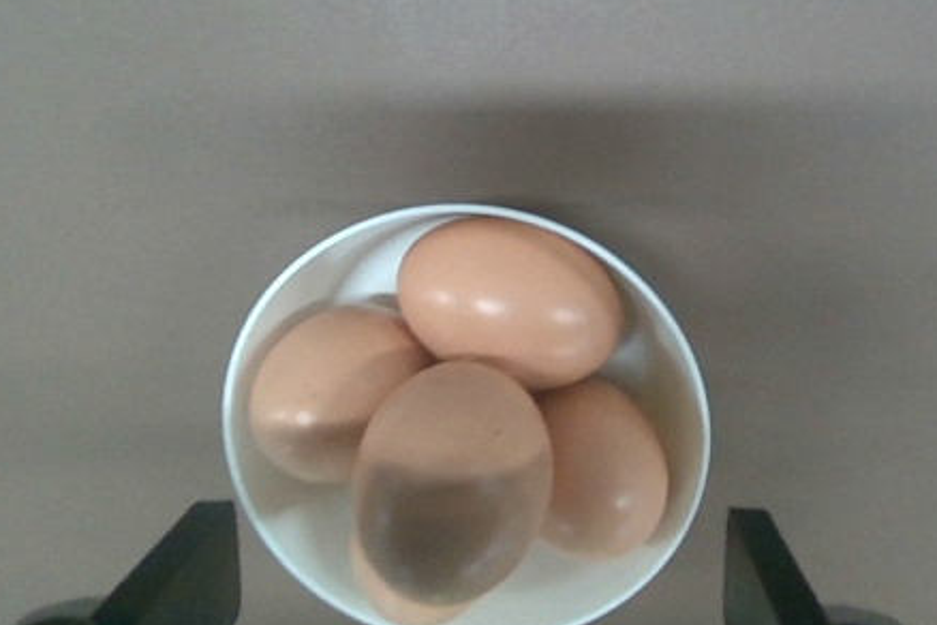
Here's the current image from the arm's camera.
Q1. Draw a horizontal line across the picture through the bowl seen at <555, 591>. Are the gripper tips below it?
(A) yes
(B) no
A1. (B)

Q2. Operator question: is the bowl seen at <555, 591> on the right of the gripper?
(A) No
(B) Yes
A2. (B)

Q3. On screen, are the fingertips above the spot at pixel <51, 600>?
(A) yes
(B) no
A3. (A)

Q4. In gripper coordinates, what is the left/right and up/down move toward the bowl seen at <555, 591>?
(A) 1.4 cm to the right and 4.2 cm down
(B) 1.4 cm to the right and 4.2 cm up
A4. (A)

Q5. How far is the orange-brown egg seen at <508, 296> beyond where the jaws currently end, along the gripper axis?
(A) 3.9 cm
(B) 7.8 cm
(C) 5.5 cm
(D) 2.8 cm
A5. (A)

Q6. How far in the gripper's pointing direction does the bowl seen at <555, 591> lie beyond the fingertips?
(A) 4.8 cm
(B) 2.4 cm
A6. (A)

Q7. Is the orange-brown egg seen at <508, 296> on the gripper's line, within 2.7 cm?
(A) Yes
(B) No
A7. (B)

